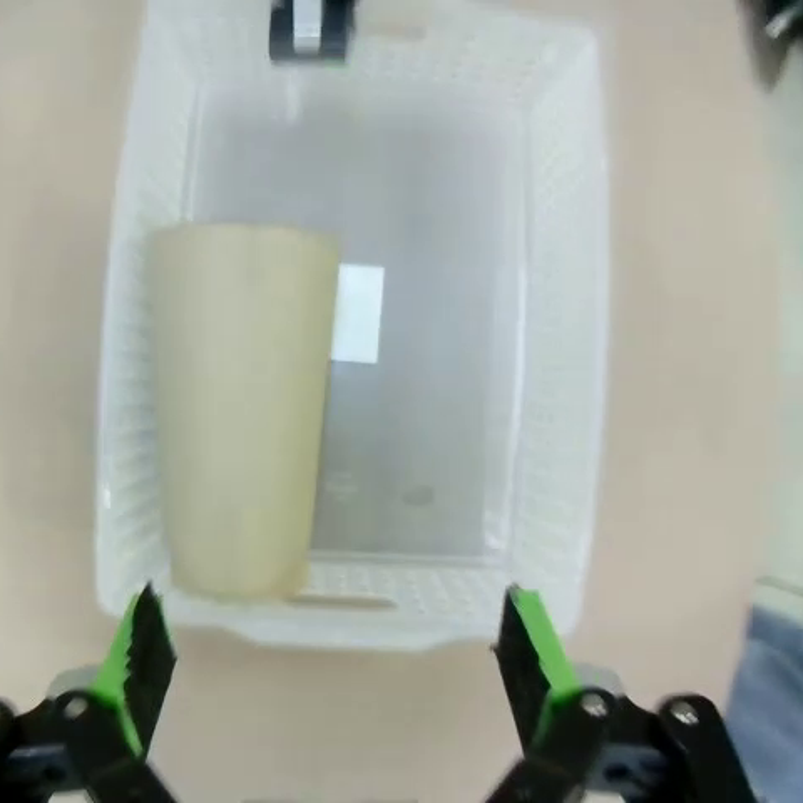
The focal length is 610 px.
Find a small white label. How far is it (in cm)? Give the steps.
Position in the image: (358, 311)
Edges: (354, 361), (362, 265)
Apparent span = √((362 − 354)² + (361 − 265)²) = 96 px
Physical span ≈ 5.2 cm
Distance from the camera = focal length × physical span / apparent span = 610 × 5.2 / 96 = 33.0 cm
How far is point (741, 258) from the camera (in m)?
0.317
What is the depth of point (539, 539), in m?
0.300
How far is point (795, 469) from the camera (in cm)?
119.0
